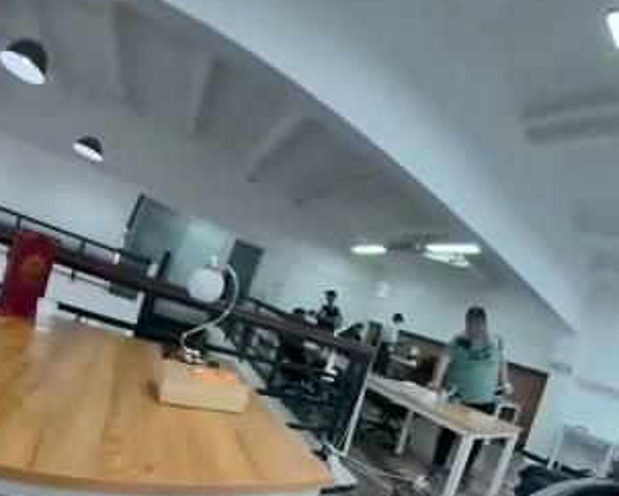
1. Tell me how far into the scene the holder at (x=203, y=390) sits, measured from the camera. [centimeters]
Maybe 85.6 cm.
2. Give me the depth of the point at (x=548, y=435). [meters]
3.044 m or so.
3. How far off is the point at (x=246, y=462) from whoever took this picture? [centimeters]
Roughly 62.5 cm.
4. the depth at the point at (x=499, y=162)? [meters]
2.644 m, roughly.
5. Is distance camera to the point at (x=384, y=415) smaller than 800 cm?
yep
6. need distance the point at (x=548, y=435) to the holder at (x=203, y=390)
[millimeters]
Close to 4898 mm.
